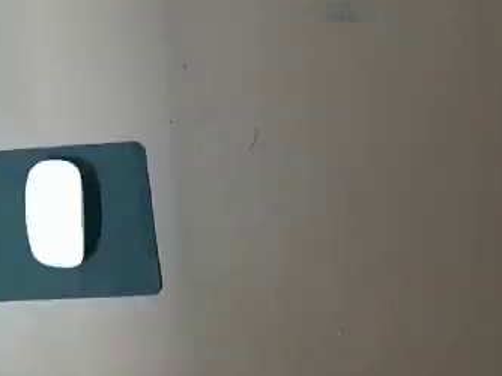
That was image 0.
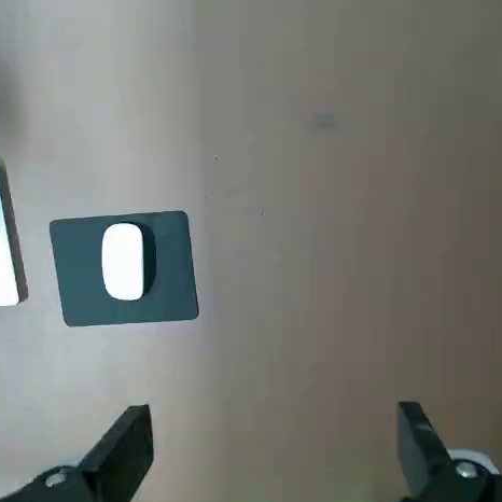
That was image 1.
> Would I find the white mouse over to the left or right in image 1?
left
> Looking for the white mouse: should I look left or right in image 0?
left
